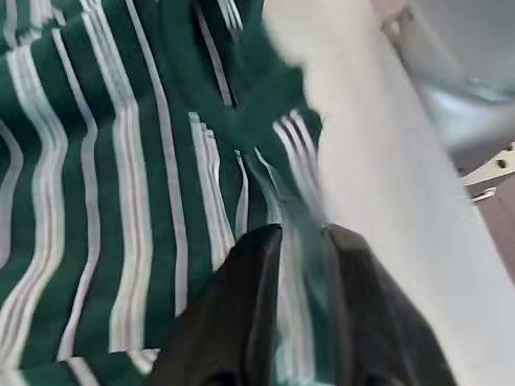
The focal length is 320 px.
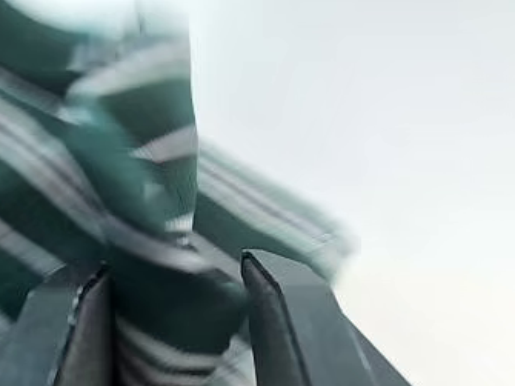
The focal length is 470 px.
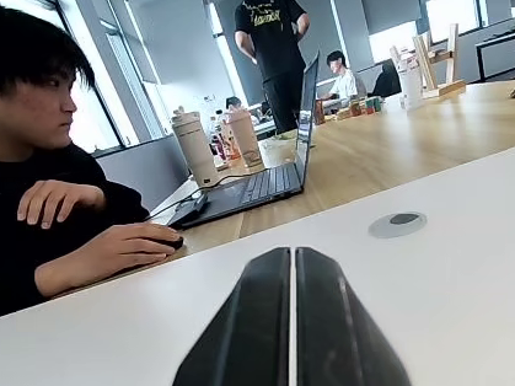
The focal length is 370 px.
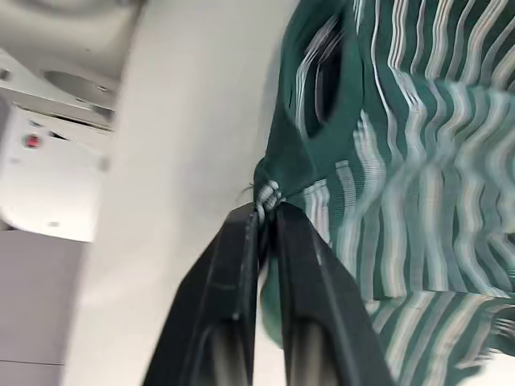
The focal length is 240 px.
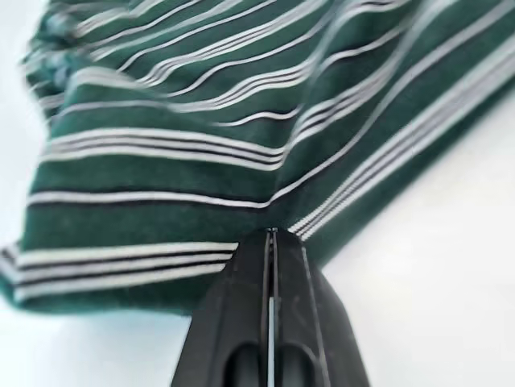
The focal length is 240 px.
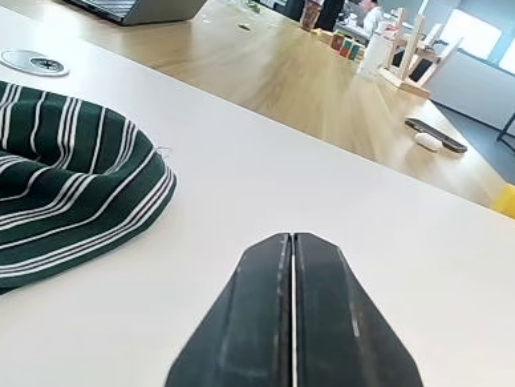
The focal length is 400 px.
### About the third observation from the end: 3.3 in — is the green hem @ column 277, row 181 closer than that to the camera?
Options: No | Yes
No

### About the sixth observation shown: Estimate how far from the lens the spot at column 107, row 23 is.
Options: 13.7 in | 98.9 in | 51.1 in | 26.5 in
26.5 in

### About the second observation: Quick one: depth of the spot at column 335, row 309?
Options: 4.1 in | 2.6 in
2.6 in

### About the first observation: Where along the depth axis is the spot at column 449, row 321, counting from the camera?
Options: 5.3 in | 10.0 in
5.3 in

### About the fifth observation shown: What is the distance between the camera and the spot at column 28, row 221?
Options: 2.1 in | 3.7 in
3.7 in

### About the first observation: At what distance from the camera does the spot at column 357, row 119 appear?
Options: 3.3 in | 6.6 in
6.6 in

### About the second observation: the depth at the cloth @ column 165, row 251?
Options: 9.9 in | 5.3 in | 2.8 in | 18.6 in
2.8 in

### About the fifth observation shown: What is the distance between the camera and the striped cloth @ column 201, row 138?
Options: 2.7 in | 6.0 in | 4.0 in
4.0 in

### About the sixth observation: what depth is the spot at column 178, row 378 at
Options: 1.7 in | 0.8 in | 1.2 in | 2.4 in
2.4 in

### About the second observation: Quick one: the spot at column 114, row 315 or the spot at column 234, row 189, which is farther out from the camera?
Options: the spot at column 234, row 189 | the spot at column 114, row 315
the spot at column 234, row 189

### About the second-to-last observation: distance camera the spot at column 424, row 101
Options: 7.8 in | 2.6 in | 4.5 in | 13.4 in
4.5 in

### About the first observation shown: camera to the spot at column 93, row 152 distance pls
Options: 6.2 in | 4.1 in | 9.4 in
6.2 in

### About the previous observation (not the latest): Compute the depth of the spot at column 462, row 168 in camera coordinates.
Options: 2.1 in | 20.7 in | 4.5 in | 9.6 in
4.5 in

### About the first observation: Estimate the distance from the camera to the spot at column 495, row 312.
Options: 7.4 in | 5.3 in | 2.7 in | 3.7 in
5.3 in

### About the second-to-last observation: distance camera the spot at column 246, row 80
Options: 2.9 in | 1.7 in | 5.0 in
5.0 in

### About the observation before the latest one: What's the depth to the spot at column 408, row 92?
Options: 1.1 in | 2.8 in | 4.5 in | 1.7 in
4.5 in

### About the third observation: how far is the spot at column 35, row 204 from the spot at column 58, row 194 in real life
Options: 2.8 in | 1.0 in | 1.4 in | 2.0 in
1.4 in

